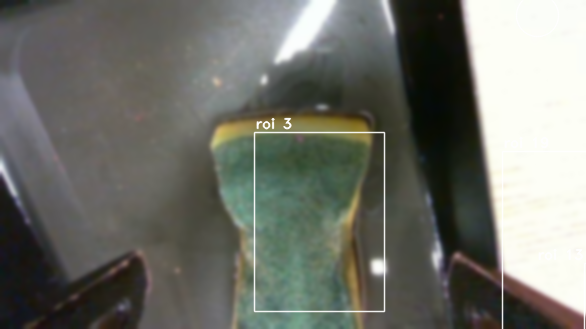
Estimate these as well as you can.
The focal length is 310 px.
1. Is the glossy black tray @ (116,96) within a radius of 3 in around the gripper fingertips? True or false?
False
